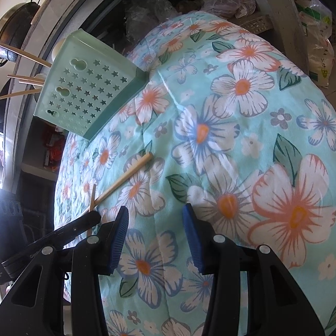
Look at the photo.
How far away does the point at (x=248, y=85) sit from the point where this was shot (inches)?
4.6 in
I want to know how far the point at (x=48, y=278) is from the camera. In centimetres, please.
4.2 cm
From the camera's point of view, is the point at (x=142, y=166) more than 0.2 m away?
No
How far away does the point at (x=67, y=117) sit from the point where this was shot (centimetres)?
24.5 cm
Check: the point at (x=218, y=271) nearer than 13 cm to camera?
Yes
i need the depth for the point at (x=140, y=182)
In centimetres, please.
15.7 cm
